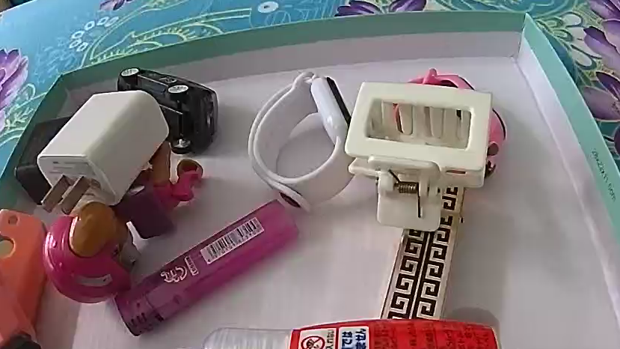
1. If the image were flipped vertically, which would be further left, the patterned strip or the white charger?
the white charger
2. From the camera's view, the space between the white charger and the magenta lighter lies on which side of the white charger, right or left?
right
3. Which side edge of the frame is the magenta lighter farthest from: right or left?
right
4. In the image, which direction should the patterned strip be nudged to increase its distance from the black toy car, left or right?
right
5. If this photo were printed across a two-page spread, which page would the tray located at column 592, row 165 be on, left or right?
right
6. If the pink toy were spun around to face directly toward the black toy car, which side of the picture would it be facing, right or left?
right
